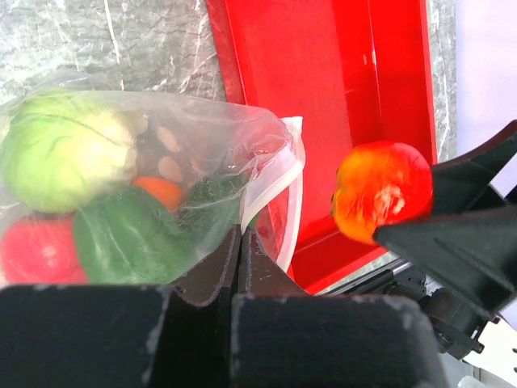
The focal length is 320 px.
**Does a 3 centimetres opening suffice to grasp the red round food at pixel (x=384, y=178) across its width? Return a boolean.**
False

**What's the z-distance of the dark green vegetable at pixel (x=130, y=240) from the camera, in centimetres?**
About 25.7 centimetres.

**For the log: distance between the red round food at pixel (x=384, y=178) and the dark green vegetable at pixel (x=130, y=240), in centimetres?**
About 19.9 centimetres.

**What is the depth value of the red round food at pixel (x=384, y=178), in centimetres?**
About 19.9 centimetres.

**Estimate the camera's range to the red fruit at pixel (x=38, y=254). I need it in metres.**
About 0.267 metres.

